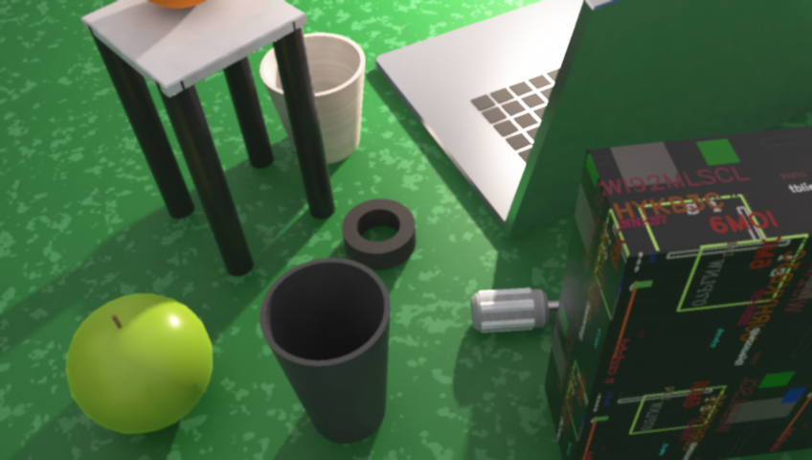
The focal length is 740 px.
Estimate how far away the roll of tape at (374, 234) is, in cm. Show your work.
True span: about 5.2 cm
Endpoints: (343, 240), (414, 228)
Span in the image = sqrt((414 - 343)^2 + (240 - 228)^2) = 72 px
Distance = focal length * true span / span in the image = 740 * 5.2 / 72 = 53.4 cm
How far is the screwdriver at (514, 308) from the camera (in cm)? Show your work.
True span: about 2.6 cm
Endpoints: (513, 289), (516, 330)
Span in the image = sqrt((516 - 513)^2 + (330 - 289)^2) = 41 px
Distance = focal length * true span / span in the image = 740 * 2.6 / 41 = 46.9 cm
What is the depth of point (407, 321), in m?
0.503
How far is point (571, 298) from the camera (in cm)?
36.8
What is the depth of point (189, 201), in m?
0.574
